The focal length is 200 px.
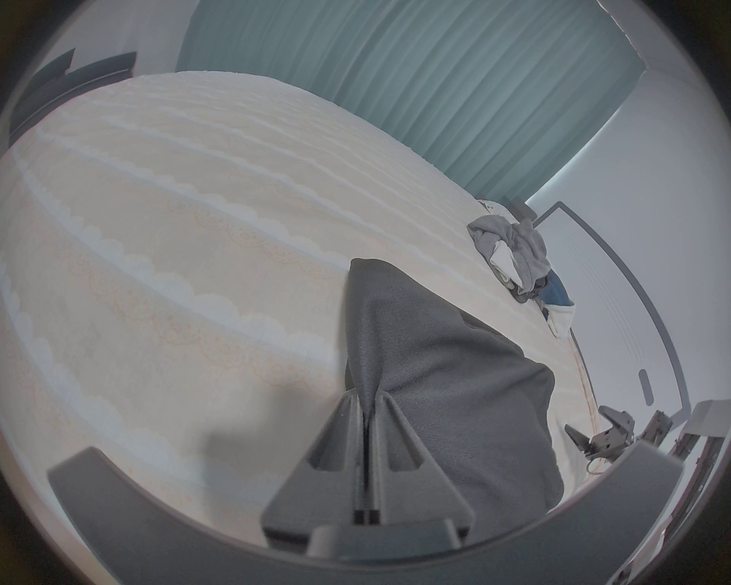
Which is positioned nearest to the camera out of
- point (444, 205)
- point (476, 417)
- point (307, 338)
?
point (307, 338)

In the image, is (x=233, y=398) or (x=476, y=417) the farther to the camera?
(x=476, y=417)

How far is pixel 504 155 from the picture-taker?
1.109 m

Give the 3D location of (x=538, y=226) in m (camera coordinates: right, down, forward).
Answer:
(1.240, -0.471, 1.081)

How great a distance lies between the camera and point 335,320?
0.128 m

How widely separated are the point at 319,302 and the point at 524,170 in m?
1.921

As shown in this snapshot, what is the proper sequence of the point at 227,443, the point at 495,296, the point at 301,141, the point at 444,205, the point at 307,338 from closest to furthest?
the point at 227,443 → the point at 307,338 → the point at 301,141 → the point at 495,296 → the point at 444,205

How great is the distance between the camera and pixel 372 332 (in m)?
0.117

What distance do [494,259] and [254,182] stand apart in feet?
1.455

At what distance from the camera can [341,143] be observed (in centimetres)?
35.5

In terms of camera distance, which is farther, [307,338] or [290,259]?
[290,259]

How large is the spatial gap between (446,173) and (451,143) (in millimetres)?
240

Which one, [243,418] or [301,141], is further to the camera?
[301,141]

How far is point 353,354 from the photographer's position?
0.349ft

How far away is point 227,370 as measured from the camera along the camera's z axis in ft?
0.262

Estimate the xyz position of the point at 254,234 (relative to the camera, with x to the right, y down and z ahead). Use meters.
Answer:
(-0.080, -0.042, 0.130)

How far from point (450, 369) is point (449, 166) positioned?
5.328ft

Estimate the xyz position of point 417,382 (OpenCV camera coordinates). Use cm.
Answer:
(3.5, 5.9, 12.1)

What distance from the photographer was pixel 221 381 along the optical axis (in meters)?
0.076

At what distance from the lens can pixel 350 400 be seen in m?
0.080

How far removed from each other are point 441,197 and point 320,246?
50.9 cm

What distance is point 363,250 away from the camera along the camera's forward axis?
0.602ft

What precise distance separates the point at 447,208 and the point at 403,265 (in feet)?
1.246
